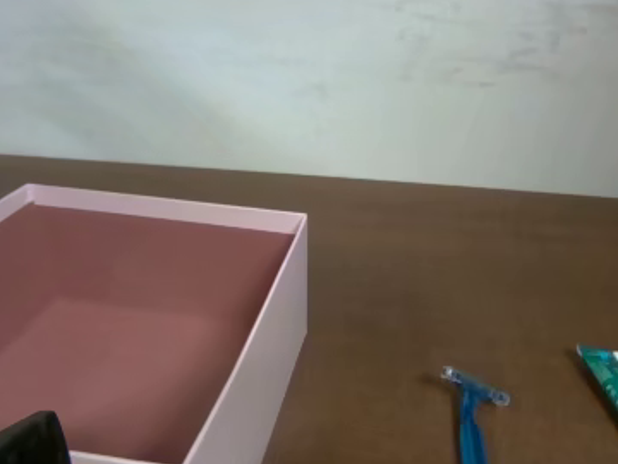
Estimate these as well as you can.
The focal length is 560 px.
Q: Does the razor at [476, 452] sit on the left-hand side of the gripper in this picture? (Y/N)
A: N
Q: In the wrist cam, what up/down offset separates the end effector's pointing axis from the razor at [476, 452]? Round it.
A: 16 cm down
